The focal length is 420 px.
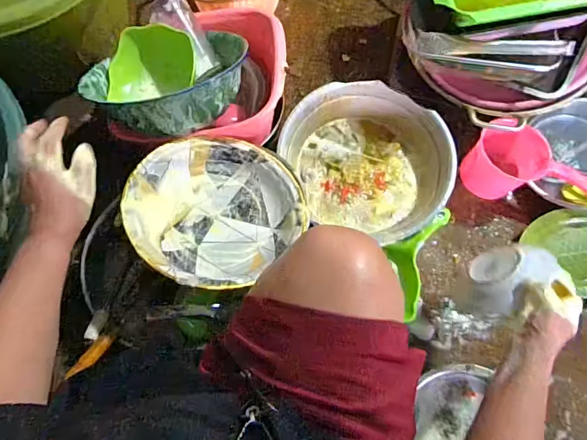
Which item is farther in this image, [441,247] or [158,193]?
[441,247]

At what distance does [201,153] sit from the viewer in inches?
28.54

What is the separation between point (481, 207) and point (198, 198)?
23.50 inches

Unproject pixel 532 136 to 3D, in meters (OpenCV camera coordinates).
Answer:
(0.481, -0.168, 0.852)

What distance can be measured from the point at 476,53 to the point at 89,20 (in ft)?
2.431

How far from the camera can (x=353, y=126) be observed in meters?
0.938

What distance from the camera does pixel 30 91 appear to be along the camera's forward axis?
2.588ft

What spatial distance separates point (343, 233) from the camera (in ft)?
1.319

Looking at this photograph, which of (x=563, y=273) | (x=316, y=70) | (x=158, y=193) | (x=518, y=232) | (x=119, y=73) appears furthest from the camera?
(x=316, y=70)

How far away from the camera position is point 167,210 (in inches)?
26.81

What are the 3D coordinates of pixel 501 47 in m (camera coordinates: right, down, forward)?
(0.389, -0.324, 0.794)

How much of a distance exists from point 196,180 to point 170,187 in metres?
0.045

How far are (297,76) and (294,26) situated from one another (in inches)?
6.00

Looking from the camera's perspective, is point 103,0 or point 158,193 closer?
point 158,193

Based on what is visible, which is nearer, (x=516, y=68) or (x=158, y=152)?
(x=158, y=152)

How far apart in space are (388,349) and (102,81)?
665mm

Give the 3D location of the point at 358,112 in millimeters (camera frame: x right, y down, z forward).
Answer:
(139, -230, 909)

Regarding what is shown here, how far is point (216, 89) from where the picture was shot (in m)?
0.664

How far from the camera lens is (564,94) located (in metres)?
0.850

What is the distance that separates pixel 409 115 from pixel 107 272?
0.660 m

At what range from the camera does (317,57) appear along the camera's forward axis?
102.9 centimetres

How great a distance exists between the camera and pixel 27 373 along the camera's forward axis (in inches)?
16.03

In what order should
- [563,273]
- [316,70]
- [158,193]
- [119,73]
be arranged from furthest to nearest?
[316,70]
[119,73]
[158,193]
[563,273]
